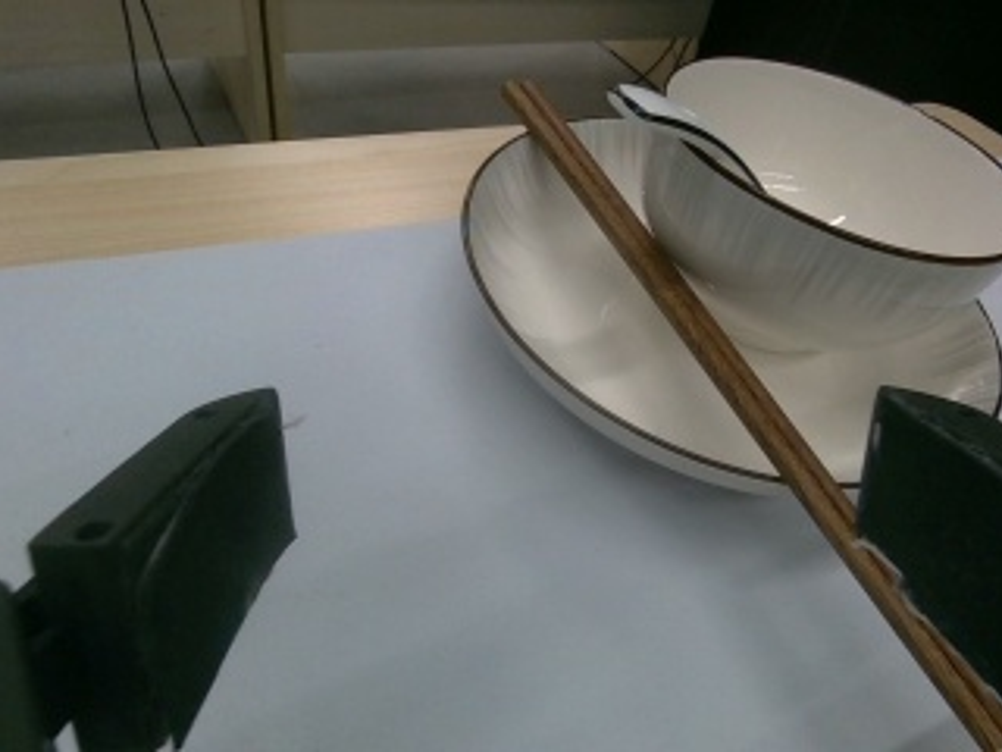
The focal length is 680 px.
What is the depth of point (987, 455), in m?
0.073
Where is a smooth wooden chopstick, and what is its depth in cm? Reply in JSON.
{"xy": [984, 715], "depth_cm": 12.9}
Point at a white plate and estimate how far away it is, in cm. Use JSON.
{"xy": [593, 339], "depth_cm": 22.1}
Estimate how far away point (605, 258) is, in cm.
24.9
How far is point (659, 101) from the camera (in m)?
0.165
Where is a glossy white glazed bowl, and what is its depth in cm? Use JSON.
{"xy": [837, 261], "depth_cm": 17.0}
